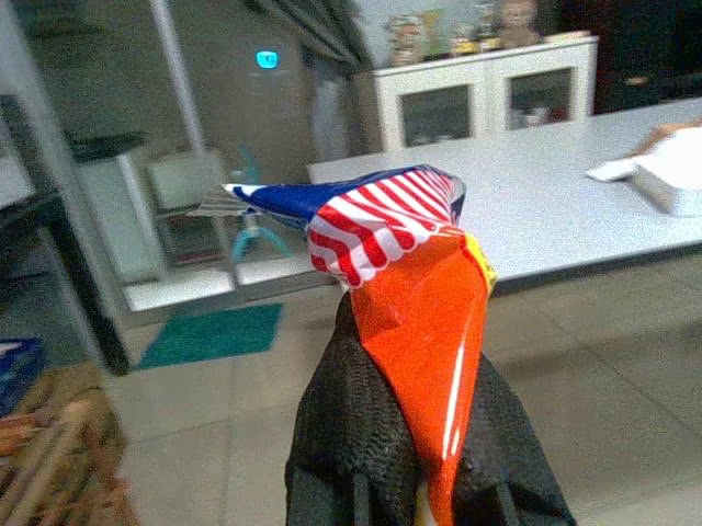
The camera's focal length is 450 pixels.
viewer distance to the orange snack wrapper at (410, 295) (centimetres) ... 7.2
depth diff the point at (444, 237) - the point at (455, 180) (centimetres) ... -4.2
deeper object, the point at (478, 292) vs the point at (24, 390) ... point at (24, 390)
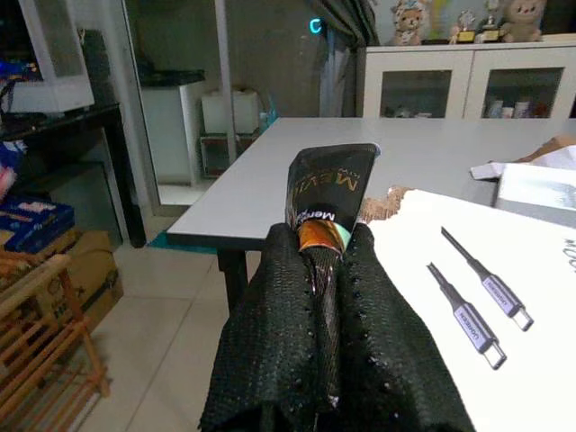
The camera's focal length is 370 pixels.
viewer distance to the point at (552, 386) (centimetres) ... 10.6
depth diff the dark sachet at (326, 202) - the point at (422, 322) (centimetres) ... 2.9
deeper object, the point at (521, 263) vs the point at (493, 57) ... point at (493, 57)
